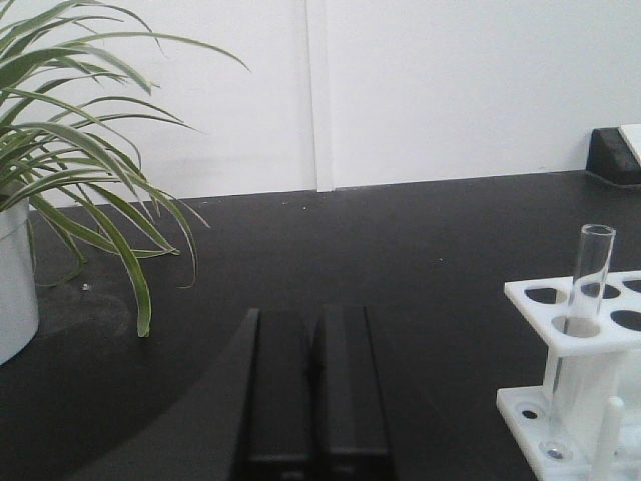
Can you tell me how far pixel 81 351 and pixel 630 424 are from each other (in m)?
0.401

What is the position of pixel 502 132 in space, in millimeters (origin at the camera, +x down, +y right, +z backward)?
(-136, 308, -797)

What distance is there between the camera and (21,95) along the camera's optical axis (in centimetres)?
39.6

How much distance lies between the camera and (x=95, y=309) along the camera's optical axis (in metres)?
0.486

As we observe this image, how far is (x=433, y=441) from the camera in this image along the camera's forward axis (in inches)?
2.83

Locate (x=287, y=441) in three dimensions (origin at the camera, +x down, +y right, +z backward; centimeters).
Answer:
(3.4, -0.3, -7.6)

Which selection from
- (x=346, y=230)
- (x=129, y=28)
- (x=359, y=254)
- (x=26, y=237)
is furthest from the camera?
(x=129, y=28)

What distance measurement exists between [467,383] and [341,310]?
29.1cm

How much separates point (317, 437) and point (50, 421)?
13.43 inches

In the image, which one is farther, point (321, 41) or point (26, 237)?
point (321, 41)

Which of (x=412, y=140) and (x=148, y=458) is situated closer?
(x=148, y=458)

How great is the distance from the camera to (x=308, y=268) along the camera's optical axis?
0.551 metres

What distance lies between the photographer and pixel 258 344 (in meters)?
0.100

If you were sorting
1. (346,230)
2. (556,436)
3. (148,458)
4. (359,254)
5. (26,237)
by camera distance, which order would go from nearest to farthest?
(148,458) < (556,436) < (26,237) < (359,254) < (346,230)

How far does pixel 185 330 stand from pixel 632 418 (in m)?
0.338

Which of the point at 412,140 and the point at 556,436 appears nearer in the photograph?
the point at 556,436

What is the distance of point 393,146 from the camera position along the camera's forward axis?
2.601 feet

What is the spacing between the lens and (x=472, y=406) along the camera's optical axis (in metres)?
0.339

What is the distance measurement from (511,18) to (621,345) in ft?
2.019

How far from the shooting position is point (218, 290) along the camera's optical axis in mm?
513

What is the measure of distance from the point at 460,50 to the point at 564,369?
22.43 inches

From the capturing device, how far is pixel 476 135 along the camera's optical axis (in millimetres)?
796

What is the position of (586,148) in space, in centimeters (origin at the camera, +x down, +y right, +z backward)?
(-11.3, 45.1, -81.6)
